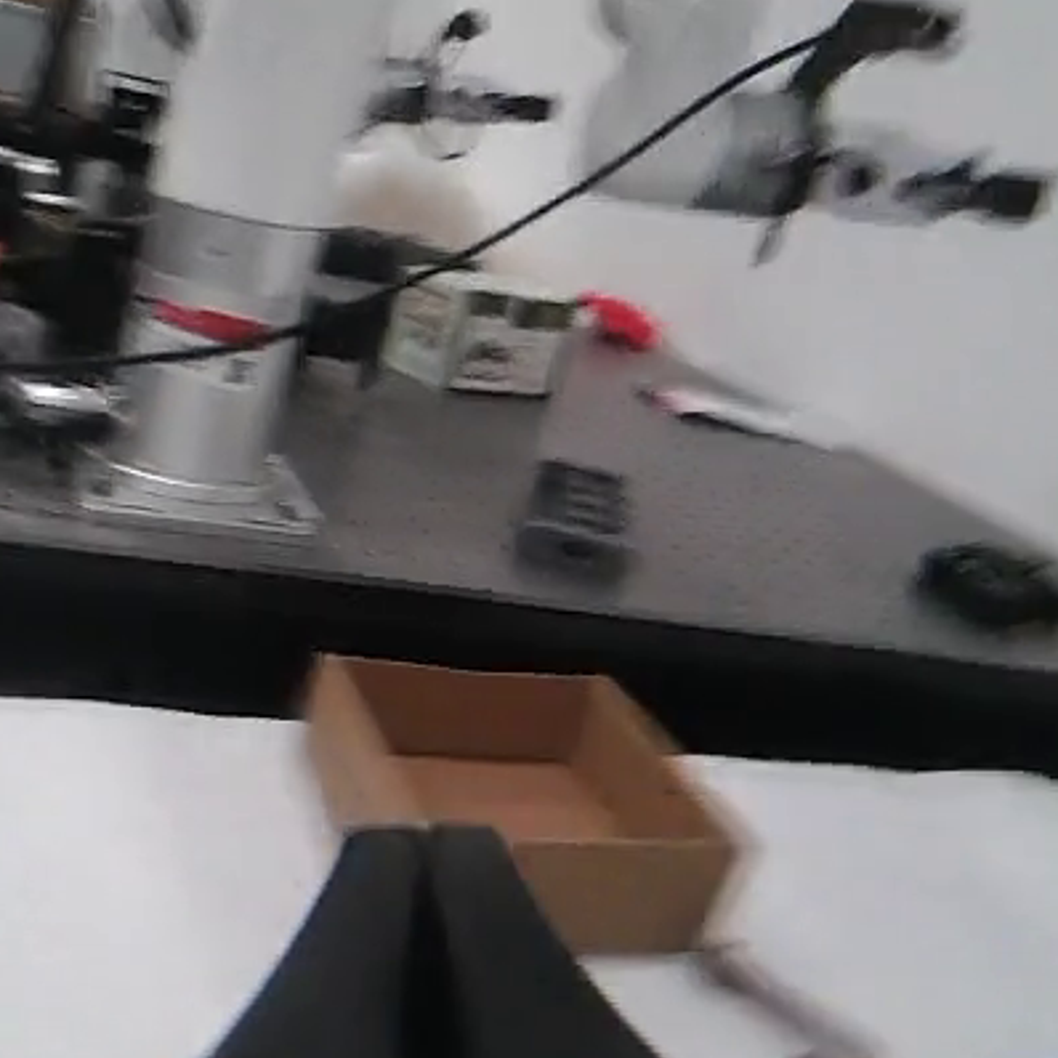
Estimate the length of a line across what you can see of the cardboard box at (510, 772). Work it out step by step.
Physical size ≈ 19.8 cm
Edge pixels: (316, 672), (727, 885)
Apparent size = √((727 − 316)² + (885 − 672)²) = 463 px
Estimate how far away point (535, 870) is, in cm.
46.5
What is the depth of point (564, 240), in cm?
218.1
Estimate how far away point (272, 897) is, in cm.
51.1
